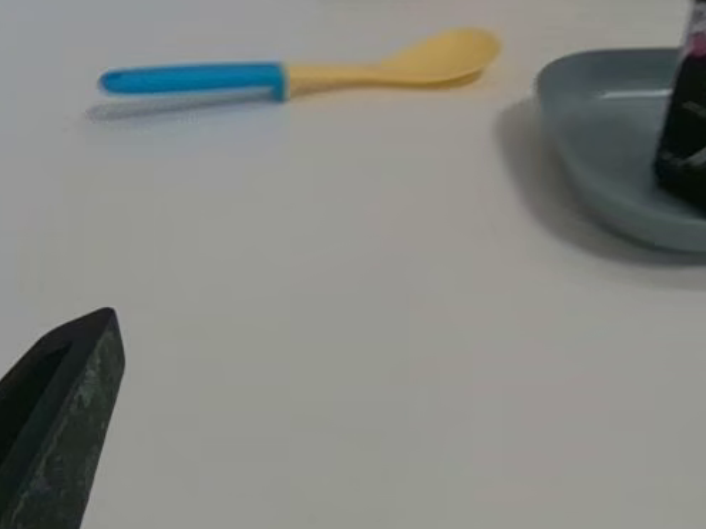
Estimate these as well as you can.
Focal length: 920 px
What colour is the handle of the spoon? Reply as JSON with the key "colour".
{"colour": "blue"}
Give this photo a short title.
Tabletop with spoon and dish
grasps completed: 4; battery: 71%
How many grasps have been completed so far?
4 grasps
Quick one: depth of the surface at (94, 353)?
11.4 centimetres
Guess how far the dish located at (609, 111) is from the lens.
39.7 centimetres
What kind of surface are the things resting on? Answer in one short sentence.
They are resting on a plain, whitish surface.
